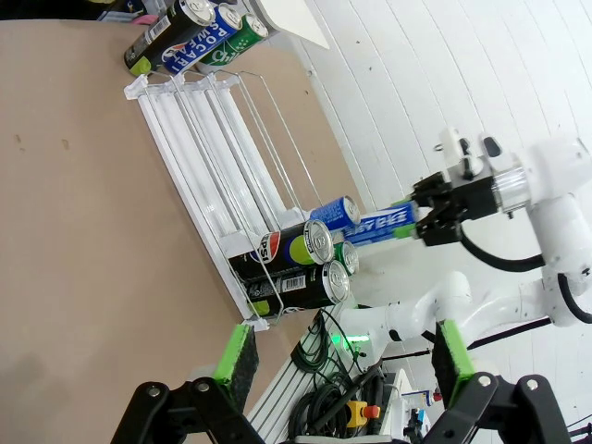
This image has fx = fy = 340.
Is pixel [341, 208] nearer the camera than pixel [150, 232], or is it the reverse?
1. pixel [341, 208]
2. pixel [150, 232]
2

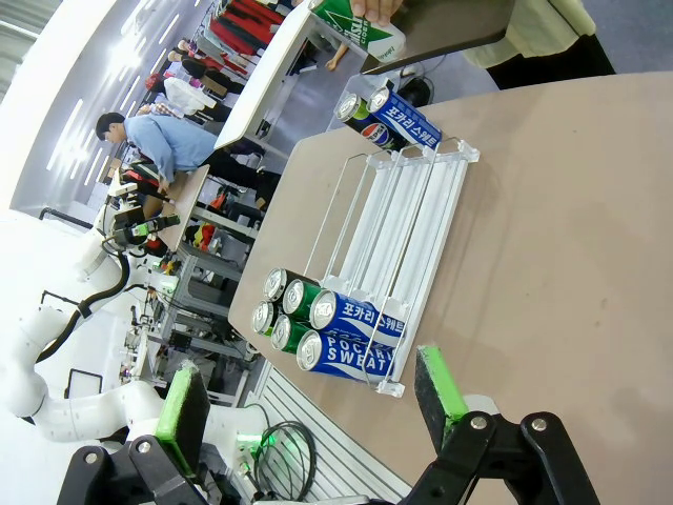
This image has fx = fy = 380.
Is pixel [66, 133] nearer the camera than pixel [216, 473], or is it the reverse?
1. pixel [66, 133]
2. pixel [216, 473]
2

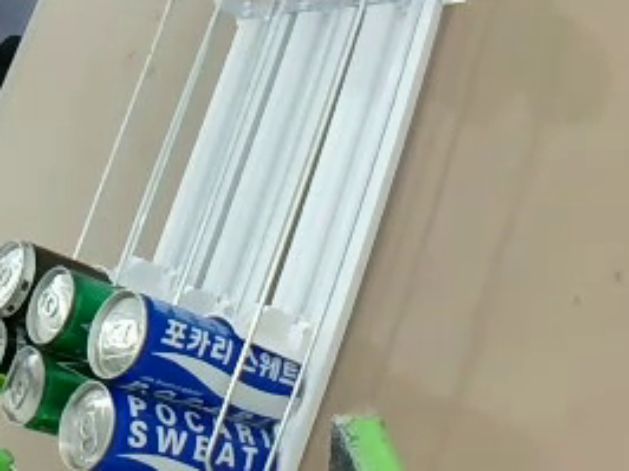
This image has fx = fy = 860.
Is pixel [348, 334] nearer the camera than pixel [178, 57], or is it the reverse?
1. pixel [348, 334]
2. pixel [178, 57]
1

